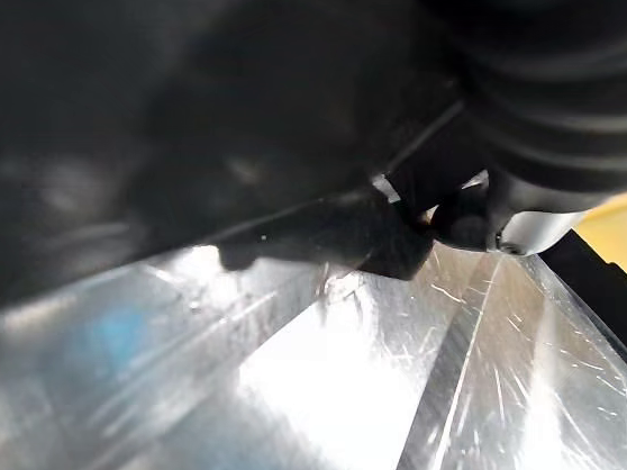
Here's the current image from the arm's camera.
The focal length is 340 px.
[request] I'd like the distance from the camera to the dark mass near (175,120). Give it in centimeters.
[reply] 8.5cm.
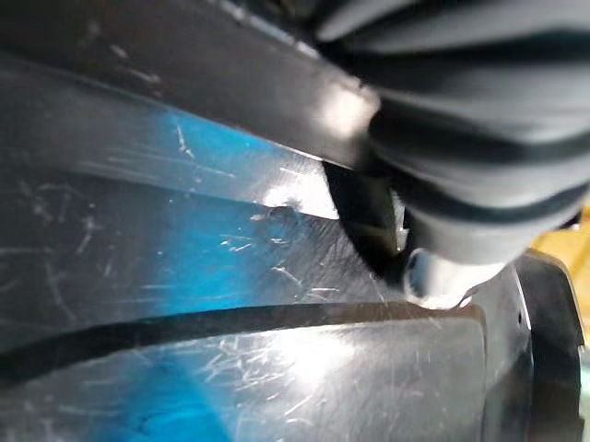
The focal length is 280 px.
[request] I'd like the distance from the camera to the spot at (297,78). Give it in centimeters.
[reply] 6.3cm.
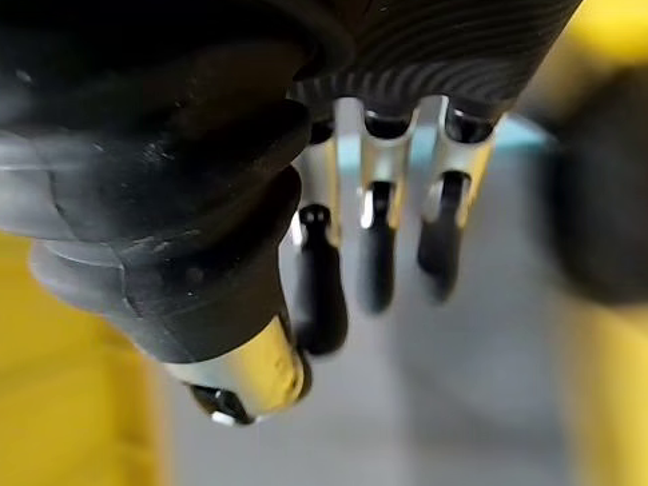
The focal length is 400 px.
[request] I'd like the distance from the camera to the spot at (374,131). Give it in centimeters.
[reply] 13.3cm.
